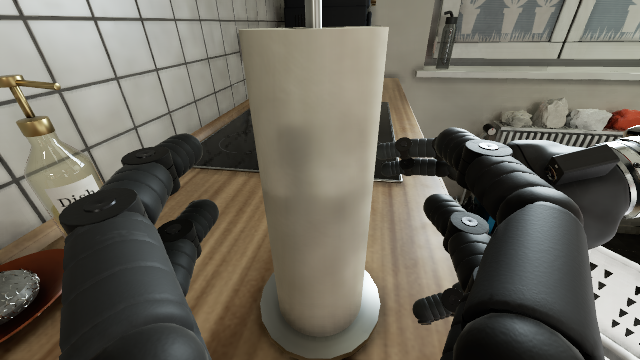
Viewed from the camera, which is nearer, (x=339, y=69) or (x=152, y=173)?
(x=152, y=173)

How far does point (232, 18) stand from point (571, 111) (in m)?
1.639

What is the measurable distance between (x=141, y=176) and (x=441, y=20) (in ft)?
5.608

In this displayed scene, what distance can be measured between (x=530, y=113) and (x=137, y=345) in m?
1.871

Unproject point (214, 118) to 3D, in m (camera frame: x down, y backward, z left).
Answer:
(-0.184, -0.801, 0.316)

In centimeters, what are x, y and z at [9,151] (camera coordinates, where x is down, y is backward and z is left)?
(-3.7, -34.3, 39.9)

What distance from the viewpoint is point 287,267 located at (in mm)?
218

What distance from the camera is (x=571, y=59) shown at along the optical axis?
1.429m

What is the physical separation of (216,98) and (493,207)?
849mm

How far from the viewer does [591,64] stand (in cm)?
142.5

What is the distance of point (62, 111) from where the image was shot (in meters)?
0.400

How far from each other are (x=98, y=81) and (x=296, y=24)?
914 millimetres

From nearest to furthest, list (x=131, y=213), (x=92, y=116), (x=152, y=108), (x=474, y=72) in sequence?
(x=131, y=213) → (x=92, y=116) → (x=152, y=108) → (x=474, y=72)

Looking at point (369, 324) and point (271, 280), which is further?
point (271, 280)

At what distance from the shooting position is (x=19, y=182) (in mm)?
356

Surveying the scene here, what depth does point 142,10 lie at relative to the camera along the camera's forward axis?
1.721 ft

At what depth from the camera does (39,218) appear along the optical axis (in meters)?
0.383

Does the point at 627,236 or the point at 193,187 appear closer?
the point at 193,187

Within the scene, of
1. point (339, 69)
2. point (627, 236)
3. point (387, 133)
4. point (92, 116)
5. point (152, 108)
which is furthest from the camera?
point (627, 236)

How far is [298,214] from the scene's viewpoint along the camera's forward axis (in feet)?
0.600

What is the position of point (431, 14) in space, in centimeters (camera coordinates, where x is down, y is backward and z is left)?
(-80.9, -130.5, -54.5)

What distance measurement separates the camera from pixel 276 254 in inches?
8.77

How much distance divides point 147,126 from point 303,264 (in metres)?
0.524
